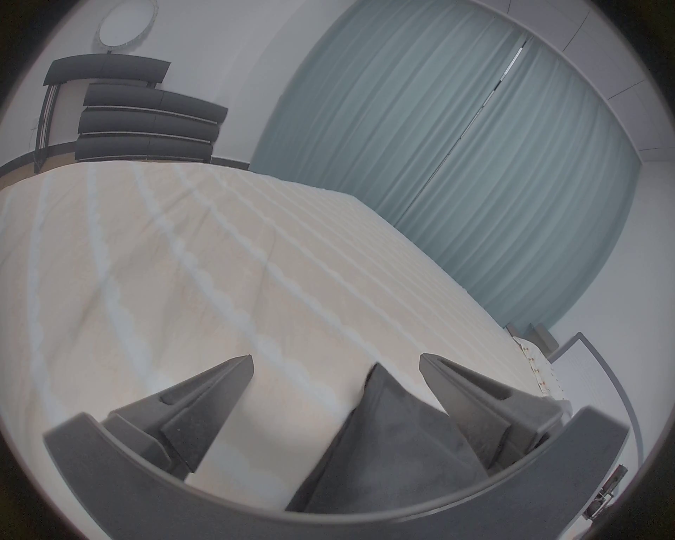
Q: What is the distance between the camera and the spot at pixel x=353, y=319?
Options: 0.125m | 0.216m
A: 0.216m
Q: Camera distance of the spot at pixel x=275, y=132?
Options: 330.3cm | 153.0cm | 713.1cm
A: 153.0cm
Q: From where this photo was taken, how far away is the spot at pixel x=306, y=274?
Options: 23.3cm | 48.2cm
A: 23.3cm
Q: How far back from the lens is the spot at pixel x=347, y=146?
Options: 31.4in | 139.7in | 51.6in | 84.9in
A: 51.6in
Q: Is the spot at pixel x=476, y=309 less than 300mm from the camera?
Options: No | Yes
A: No
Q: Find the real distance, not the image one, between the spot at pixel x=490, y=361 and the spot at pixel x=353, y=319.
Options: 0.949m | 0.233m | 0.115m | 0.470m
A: 0.470m
